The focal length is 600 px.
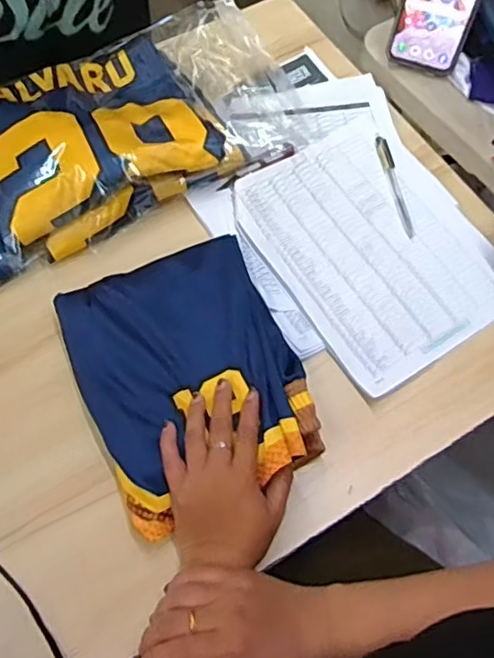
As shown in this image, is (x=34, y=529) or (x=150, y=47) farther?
(x=150, y=47)

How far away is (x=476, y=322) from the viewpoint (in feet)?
2.022

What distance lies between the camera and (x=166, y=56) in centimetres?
70.8

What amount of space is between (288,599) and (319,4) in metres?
1.739

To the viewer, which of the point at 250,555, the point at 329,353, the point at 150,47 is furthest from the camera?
the point at 150,47

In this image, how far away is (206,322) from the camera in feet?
1.857

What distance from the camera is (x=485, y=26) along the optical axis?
66.3 cm

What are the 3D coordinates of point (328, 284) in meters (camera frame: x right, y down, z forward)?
(0.085, -0.046, 0.626)

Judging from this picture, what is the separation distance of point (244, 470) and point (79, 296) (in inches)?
8.77

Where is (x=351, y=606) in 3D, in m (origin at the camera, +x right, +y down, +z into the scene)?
(0.076, 0.201, 0.444)

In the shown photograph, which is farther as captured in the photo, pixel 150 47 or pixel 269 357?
pixel 150 47

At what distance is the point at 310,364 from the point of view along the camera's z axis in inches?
23.31

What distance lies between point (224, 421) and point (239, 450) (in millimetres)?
30

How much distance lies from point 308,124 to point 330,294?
21.7 cm

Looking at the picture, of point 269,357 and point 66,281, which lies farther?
point 66,281

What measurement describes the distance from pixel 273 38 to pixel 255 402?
1.648ft

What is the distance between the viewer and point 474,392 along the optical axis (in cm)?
59.4

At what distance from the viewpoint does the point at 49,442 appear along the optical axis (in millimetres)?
559

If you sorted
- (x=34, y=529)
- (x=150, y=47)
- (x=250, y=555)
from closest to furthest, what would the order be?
(x=250, y=555) → (x=34, y=529) → (x=150, y=47)

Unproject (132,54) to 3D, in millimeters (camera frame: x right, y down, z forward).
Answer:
(-128, -309, 665)

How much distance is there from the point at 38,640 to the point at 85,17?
66.2cm

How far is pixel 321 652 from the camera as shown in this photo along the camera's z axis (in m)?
0.443

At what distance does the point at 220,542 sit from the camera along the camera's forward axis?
1.585 feet
